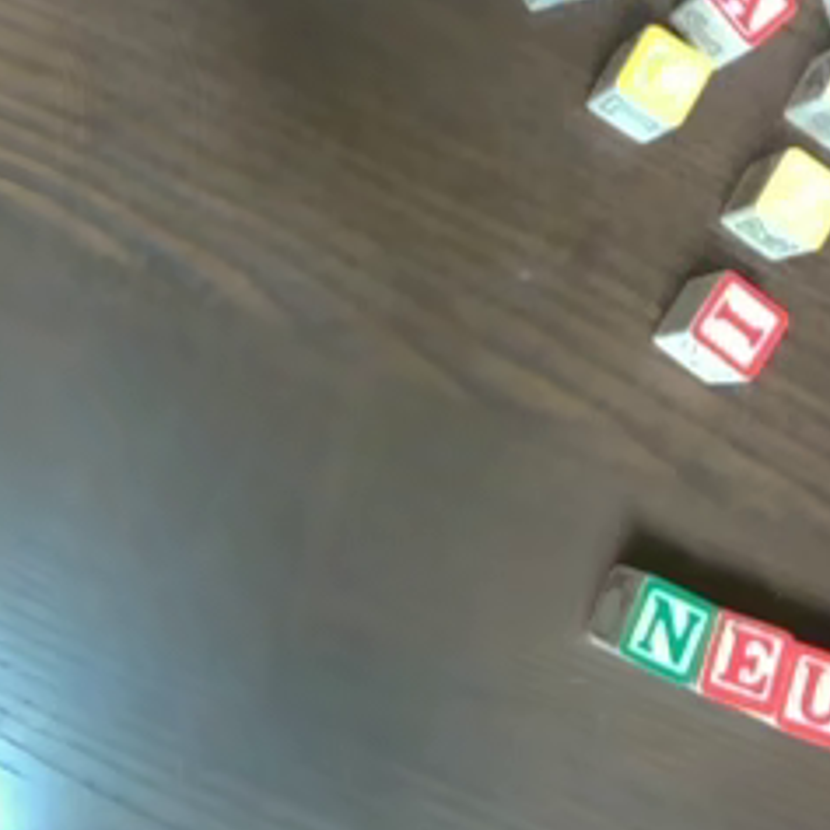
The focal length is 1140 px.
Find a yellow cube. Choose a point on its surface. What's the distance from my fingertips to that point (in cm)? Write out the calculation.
Where the fingertips would meet: pixel (280, 673), depth ~ 9.5 cm
Yellow cube: pixel (786, 204), depth ~ 42.5 cm
Ahead = object depth - fingertip depth = 42.5 - 9.5 = 33.0 cm
Right of the fingertips ~ 18.6 cm
Down from the fingertips ~ -5.8 cm
Distance = sqrt(ahead**2 + right**2 + down**2) = sqrt(33.0**2 + 18.6**2 + (-5.8)**2) = 38.3 cm
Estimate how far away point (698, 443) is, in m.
0.440
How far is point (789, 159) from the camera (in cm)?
42.7
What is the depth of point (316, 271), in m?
0.429
